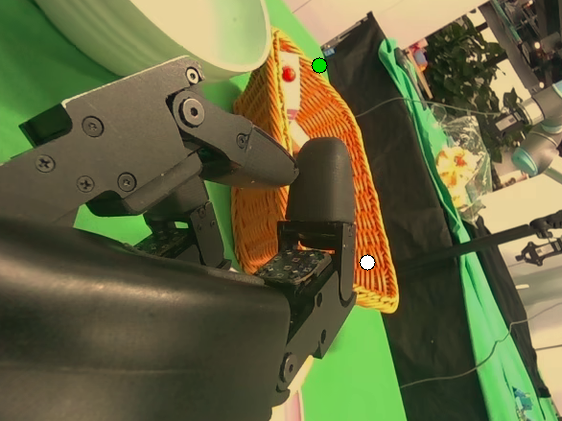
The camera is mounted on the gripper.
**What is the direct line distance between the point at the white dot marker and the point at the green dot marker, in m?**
0.495 m

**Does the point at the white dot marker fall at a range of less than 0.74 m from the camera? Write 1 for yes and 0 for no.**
1

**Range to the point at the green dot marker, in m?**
0.753 m

